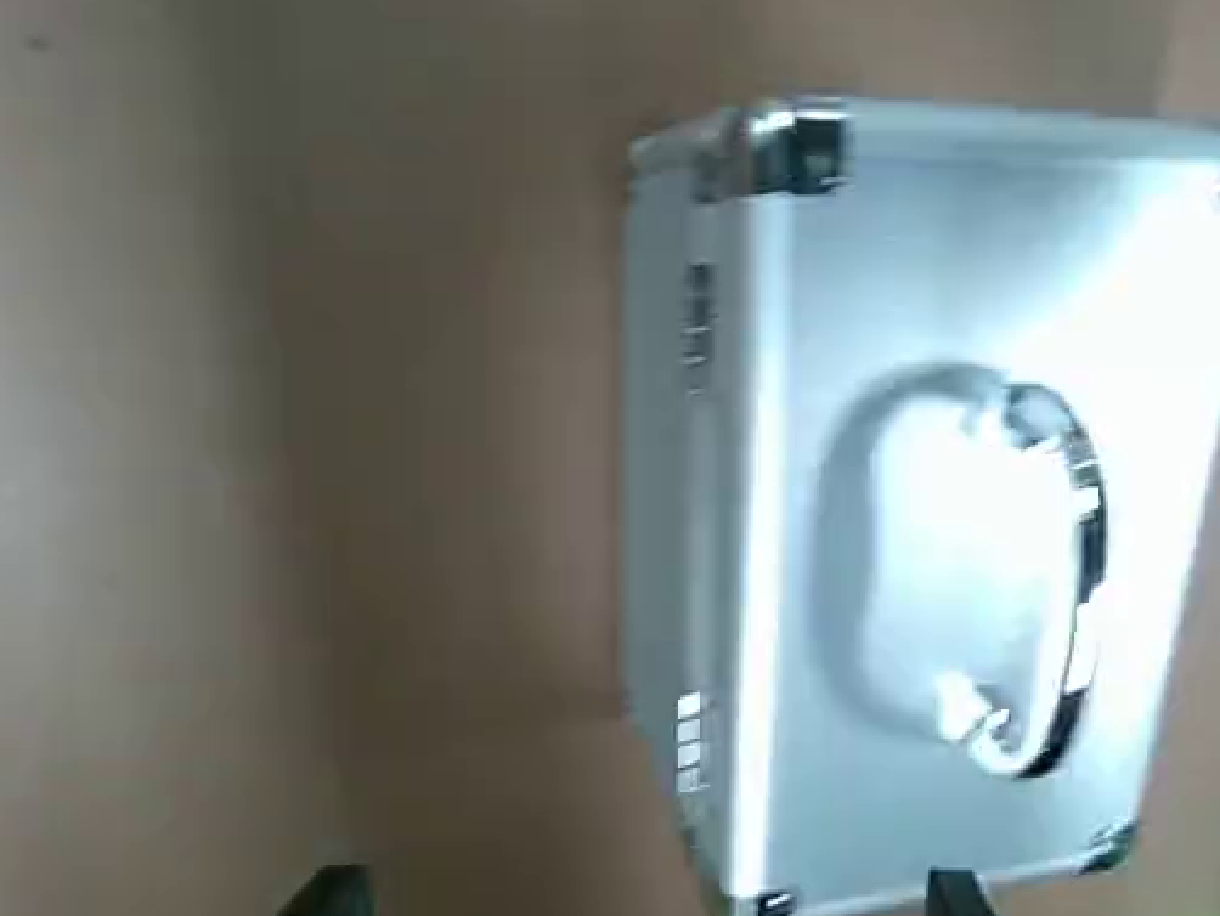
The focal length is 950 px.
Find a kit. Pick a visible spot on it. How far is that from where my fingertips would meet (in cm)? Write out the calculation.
Where the fingertips would meet: at (654, 883), depth ~ 15.6 cm
Kit: at (944, 492), depth ~ 26.5 cm
Forward = object depth - fingertip depth = 26.5 - 15.6 = 10.9 cm
Right of the fingertips ~ 7.6 cm
Down from the fingertips ~ -7.5 cm
Total distance = sqrt(forward**2 + right**2 + down**2) = sqrt(10.9**2 + 7.6**2 + (-7.5)**2) = 15.3 cm
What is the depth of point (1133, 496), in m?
0.28
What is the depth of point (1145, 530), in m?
0.29
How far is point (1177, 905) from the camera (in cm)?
60.3
